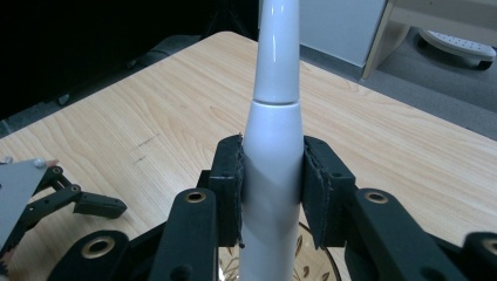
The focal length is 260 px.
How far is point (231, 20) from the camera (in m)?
1.336
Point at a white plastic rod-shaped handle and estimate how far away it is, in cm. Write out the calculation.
Position in the image: (273, 139)
Endpoints: (244, 139), (303, 141)
Span in the image = sqrt((303 - 244)**2 + (141 - 139)**2) = 59 px
Real span ~ 2.1 cm
Depth = focal length * real span / span in the image = 260 * 2.1 / 59 = 9.3 cm
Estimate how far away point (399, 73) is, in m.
1.356
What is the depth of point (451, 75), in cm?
133.1
